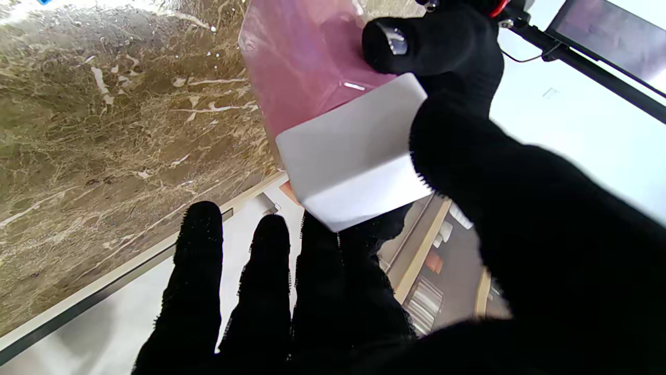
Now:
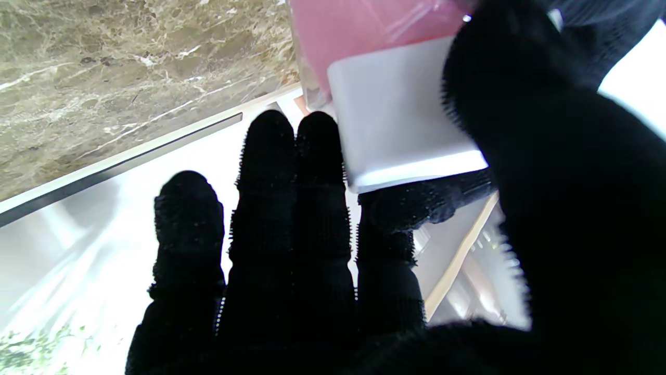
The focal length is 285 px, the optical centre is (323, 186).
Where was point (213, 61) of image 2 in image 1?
[202, 165]
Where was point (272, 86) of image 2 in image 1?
[257, 178]
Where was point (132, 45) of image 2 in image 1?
[131, 162]
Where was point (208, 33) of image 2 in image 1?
[196, 143]
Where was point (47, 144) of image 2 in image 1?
[48, 268]
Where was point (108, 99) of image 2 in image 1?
[108, 215]
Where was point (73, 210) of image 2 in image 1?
[68, 339]
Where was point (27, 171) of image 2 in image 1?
[26, 301]
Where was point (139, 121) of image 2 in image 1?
[136, 231]
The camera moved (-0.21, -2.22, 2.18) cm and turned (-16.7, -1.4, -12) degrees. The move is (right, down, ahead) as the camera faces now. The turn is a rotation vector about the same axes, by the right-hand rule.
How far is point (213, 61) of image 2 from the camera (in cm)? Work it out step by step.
In image 1: (202, 165)
Lens distortion: small
Without the rotation = (202, 165) rotated by (16.7, 1.4, 12) degrees = (217, 52)
Disparity in y = 52 - 61 = -9 px, too small to triangulate
Depth by eye ~ 38.9 cm
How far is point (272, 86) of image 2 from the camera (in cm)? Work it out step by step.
In image 1: (257, 178)
Lens distortion: small
Without the rotation = (257, 178) rotated by (16.7, 1.4, 12) degrees = (273, 79)
Disparity in y = 79 - 86 = -7 px, too small to triangulate
Depth by eye ~ 58.8 cm
